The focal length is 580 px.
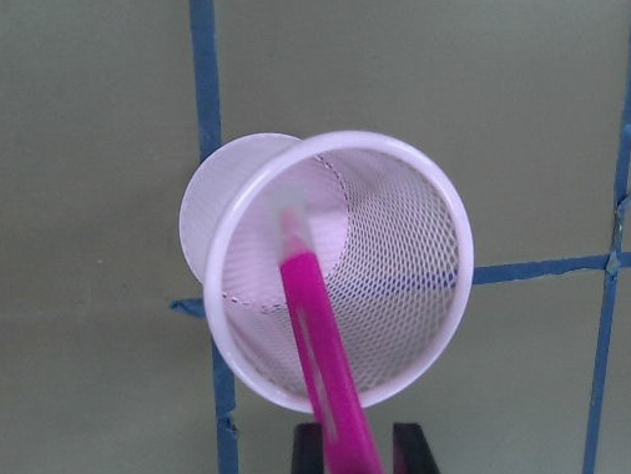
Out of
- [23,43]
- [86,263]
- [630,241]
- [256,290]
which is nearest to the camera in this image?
[23,43]

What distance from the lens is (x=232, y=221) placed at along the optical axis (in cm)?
16.4

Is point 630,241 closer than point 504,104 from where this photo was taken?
No

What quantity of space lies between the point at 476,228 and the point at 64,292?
0.21 meters

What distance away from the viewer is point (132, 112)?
242 millimetres

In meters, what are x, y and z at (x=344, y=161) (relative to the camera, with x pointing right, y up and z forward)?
(0.012, 0.031, 0.241)

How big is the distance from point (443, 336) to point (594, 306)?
7.93 inches

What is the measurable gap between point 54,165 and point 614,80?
0.29 metres

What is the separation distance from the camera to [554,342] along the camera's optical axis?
1.142ft

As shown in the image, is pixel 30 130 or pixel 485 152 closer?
pixel 30 130

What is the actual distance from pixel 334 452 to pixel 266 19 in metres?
0.18

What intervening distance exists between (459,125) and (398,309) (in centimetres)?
12.2

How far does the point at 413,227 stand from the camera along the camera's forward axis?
0.22 m

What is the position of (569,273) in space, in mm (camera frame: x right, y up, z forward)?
(150, -22, 341)

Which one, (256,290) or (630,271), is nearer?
(256,290)

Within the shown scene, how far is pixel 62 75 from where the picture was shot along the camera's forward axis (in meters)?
0.23

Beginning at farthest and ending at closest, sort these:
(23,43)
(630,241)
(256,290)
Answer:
1. (630,241)
2. (256,290)
3. (23,43)

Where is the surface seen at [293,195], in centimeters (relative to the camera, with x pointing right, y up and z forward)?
(-1.0, 1.9, 26.7)

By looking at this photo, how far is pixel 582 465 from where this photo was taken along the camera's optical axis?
1.246 feet

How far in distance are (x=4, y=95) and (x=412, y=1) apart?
0.18m

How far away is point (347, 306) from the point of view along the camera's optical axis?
0.806 ft

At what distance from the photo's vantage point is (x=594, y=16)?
0.31 metres

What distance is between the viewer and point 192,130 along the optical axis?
25.1 centimetres
